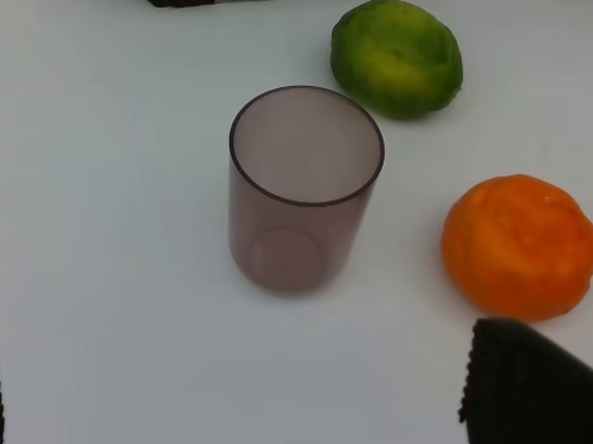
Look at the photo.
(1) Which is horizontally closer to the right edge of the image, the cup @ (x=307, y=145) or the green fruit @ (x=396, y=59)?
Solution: The green fruit
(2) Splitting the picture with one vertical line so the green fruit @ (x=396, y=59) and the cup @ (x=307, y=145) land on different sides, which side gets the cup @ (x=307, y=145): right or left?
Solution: Left
